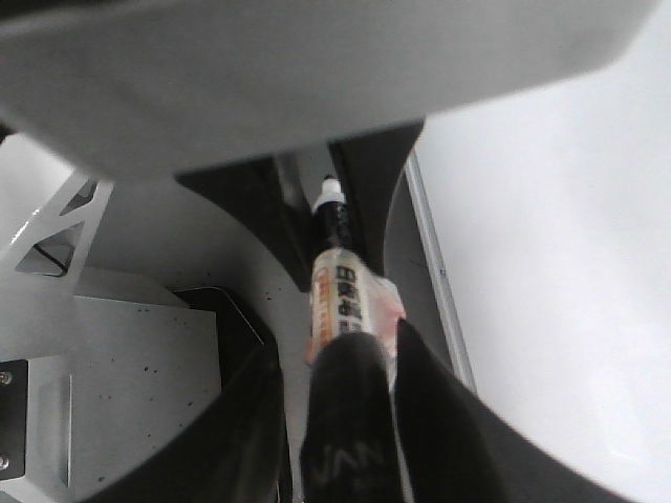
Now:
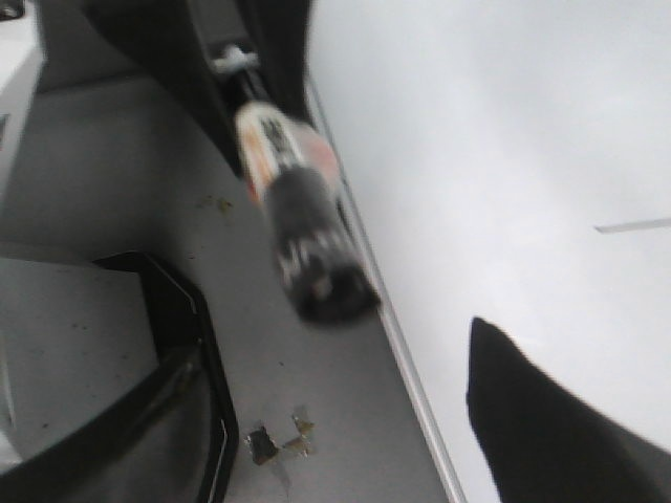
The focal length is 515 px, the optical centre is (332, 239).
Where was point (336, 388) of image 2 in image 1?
hidden
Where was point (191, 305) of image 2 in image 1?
[261, 349]
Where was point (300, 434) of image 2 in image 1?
out of view
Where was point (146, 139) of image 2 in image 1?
hidden
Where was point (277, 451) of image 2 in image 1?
out of view
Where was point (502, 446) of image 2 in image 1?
on the gripper
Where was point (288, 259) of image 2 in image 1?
moved
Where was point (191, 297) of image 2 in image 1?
[262, 340]
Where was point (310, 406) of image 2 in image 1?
hidden
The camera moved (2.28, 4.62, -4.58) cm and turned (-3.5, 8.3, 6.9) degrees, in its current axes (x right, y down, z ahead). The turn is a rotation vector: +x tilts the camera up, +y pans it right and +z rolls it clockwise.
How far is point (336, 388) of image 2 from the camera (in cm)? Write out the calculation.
Match in image 1: hidden, so can't triangulate
Estimated depth ≈ 111.1 cm
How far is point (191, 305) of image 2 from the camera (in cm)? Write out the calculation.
Match in image 1: (261, 349)
Lens distortion: small
With the camera's turn undone = (261, 349) rotated by (3.5, -8.3, -6.9) degrees = (197, 332)
Parallax in y = 332 - 305 = 27 px
Pixels from centre = 332 - 239 = 93 px
Depth = (focal length · move down - pixels from centre · move ahead) / parallax = (515 · 4.62 - 93 · (-4.58)) / 27 = (2379.3 - (-425.94)) / 27 = 2805.24 / 27 = 103.9 cm
